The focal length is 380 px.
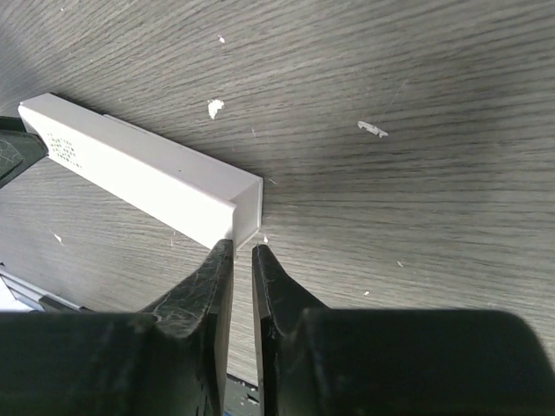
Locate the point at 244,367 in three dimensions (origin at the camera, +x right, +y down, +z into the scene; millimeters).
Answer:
(-23, 108, 255)

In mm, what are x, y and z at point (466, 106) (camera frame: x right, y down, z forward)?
(49, -26, 102)

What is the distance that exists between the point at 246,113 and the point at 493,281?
10.1cm

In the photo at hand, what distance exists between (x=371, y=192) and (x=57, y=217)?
0.29 m

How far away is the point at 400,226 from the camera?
0.13 metres

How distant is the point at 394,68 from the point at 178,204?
0.10m

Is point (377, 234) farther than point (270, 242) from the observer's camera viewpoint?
No

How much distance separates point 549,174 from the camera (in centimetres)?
10.0

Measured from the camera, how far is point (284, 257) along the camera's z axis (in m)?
0.17

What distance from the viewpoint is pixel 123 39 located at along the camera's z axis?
0.526 feet

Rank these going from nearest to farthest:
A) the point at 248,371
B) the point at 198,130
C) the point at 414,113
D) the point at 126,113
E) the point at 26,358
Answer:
the point at 26,358 < the point at 414,113 < the point at 198,130 < the point at 126,113 < the point at 248,371

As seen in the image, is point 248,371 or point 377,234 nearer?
point 377,234

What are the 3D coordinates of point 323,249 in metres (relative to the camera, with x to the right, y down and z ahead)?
(0.019, 0.017, 0.157)

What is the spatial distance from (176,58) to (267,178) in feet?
0.20

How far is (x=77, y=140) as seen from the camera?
0.584 ft

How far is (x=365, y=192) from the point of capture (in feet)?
0.43

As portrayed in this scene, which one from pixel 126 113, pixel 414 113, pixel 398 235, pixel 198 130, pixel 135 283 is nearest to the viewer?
pixel 414 113

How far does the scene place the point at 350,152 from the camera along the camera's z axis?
0.419 feet

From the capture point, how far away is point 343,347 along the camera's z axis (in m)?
0.03

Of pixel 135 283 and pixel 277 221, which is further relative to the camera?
pixel 135 283

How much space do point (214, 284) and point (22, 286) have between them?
0.63m

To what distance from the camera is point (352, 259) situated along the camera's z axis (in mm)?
151
